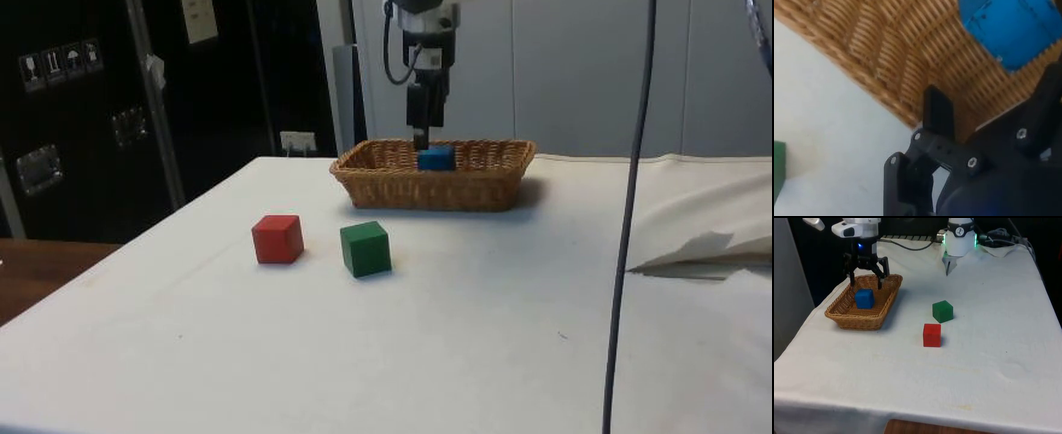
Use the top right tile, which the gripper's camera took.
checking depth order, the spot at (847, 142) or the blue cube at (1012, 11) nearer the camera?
The blue cube at (1012, 11) is closer.
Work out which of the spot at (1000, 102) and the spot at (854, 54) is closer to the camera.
I'd say the spot at (854, 54).
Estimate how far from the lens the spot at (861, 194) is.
0.442 m.
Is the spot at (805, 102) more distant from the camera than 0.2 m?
Yes.
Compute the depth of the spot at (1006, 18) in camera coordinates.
Depth: 0.260 m.
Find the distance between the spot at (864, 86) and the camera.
Close to 0.289 m.
